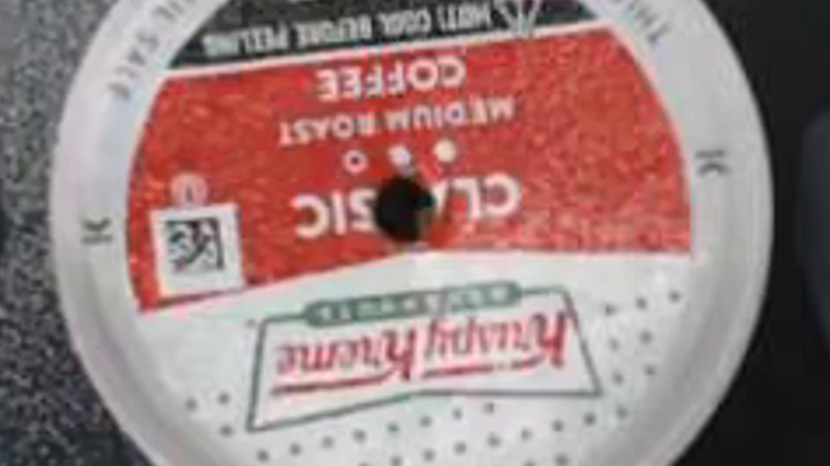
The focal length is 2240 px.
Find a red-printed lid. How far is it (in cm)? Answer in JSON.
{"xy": [411, 197], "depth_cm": 15.9}
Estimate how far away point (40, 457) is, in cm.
19.9
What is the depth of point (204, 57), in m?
0.158
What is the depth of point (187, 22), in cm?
15.8
